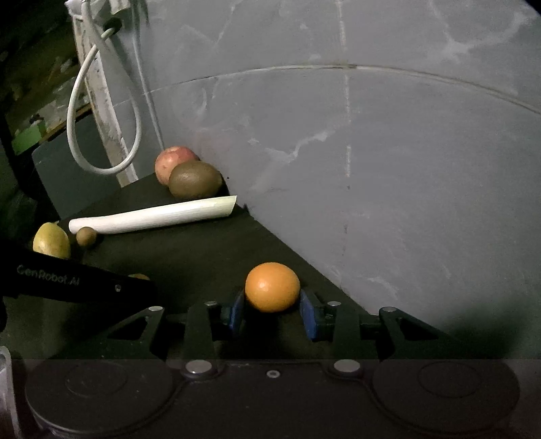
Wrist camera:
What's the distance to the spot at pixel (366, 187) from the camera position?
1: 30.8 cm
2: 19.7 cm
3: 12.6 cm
3

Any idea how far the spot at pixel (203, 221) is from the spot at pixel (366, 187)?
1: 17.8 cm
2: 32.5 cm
1

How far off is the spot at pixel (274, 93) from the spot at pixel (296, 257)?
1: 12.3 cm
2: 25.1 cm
1

